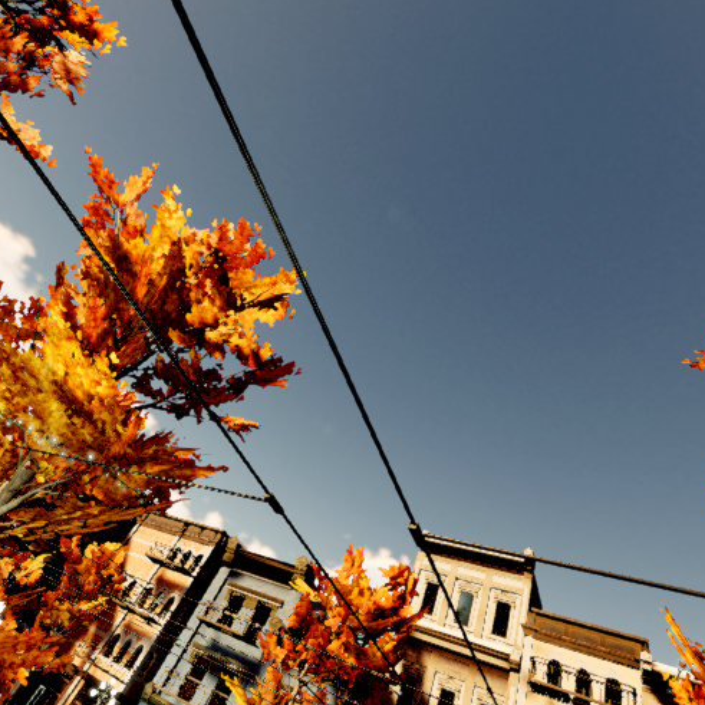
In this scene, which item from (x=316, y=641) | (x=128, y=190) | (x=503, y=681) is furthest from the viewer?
(x=503, y=681)

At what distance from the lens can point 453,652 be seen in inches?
765

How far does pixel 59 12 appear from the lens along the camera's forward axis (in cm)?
652

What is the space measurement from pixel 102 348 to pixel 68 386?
46.9 inches

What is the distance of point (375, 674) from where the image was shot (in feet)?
28.8

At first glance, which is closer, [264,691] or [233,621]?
[264,691]

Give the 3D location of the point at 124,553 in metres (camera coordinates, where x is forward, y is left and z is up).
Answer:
(23.87, 11.62, -10.19)

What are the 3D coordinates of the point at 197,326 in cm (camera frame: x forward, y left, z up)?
(735, 247, 43)

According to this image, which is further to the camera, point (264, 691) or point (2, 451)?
point (264, 691)

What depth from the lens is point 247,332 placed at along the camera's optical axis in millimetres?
8899

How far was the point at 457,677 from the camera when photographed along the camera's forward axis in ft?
62.2

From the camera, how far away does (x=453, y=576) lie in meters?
21.7

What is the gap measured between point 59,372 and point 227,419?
3796 millimetres

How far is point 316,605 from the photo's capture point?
2495 cm

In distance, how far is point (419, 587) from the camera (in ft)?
72.2

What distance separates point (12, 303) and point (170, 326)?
2015 millimetres

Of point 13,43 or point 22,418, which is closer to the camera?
point 13,43

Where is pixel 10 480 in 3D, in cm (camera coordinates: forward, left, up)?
(636, 465, -173)

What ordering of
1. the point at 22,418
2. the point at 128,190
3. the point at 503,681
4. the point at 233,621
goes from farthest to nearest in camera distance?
the point at 233,621 > the point at 503,681 > the point at 128,190 > the point at 22,418

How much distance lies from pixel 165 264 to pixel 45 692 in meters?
30.3

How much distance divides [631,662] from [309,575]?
14139 mm

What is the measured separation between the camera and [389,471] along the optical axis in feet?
9.38

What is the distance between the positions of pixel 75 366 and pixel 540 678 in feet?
66.6
